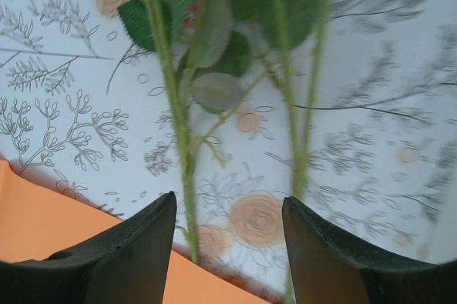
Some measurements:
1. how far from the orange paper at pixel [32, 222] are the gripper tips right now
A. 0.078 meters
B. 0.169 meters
B
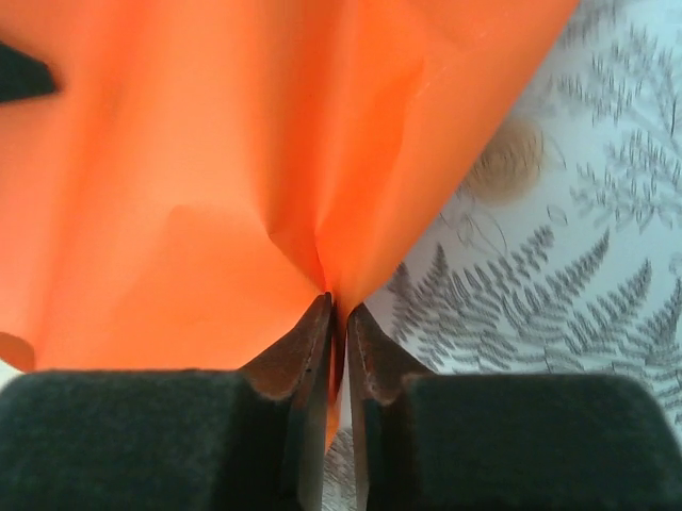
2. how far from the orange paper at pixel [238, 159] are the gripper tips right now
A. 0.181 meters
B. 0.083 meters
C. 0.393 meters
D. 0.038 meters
B
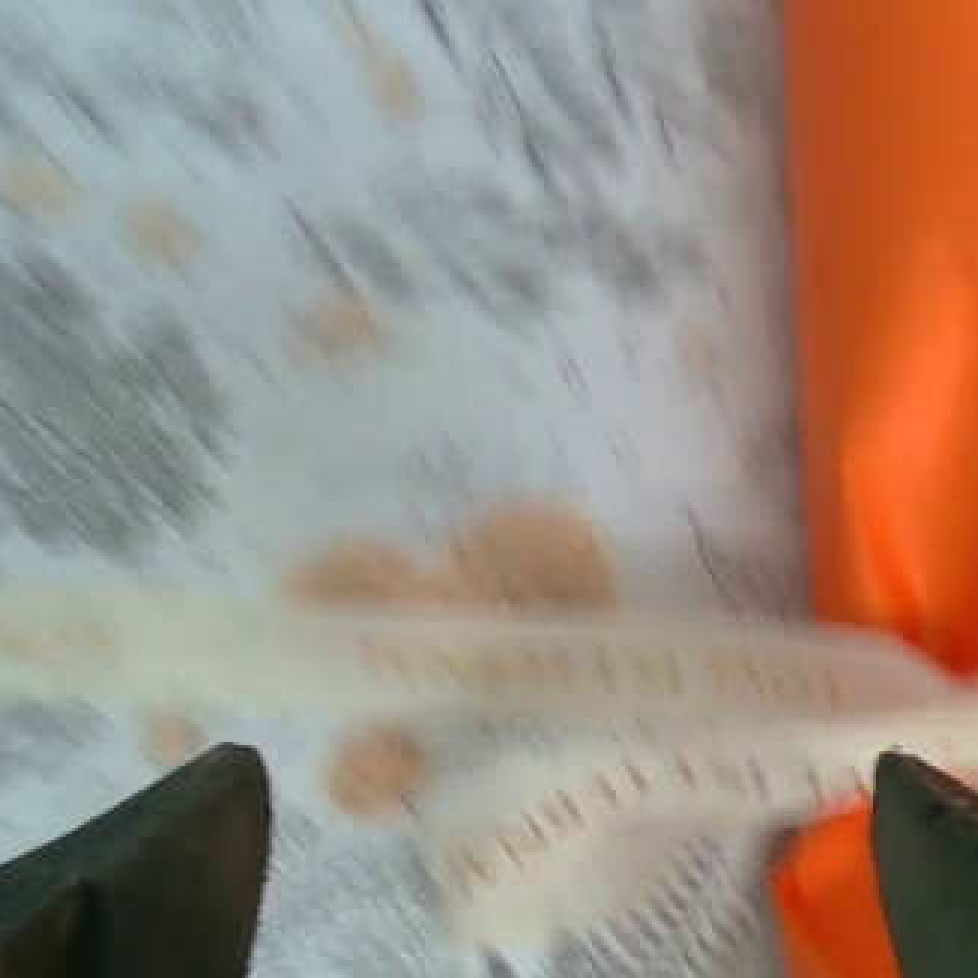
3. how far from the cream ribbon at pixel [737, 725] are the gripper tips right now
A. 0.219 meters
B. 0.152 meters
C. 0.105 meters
B
